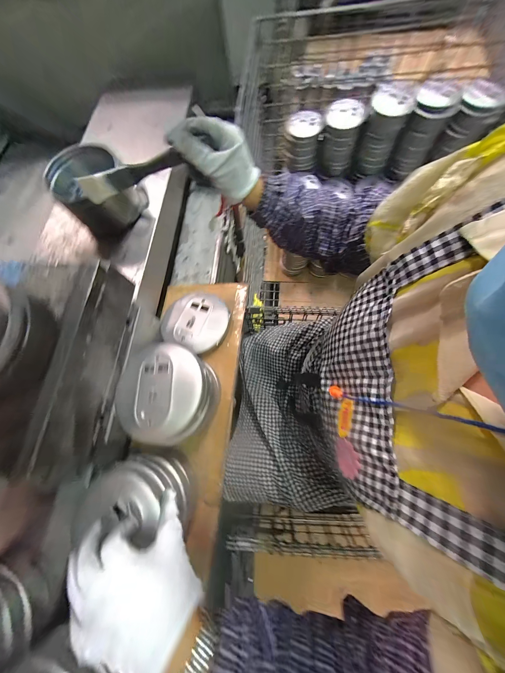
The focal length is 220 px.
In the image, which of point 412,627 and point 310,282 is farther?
point 310,282

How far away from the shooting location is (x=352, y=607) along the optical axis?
24.8 centimetres

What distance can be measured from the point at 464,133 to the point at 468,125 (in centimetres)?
2.3

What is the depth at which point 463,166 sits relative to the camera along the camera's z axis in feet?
0.617

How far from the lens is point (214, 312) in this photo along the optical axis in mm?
435

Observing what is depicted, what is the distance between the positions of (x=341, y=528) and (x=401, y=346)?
769 mm

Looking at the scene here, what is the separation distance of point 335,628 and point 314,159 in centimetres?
121.4

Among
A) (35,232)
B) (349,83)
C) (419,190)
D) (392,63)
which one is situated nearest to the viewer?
(419,190)

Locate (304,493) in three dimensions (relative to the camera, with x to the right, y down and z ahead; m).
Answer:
(0.115, 0.345, 0.482)

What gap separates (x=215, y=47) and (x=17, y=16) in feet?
1.849

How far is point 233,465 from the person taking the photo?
560 millimetres

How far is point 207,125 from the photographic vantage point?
0.844 ft

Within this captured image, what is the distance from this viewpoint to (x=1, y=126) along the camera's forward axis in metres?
0.700

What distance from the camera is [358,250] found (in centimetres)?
32.1

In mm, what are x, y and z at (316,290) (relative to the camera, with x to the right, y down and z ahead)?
(332, -237, 1130)

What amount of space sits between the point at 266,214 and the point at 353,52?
4.041 feet

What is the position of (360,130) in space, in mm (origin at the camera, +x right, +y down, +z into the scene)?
(388, -740, 786)

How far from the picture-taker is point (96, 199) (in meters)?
0.303

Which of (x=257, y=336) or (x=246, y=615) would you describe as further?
(x=257, y=336)

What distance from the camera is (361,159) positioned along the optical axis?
0.864 metres

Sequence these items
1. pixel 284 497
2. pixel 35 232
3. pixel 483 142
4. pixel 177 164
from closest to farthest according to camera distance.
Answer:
1. pixel 483 142
2. pixel 177 164
3. pixel 284 497
4. pixel 35 232

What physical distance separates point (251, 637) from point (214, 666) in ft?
0.117

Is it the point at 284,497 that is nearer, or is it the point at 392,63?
the point at 284,497
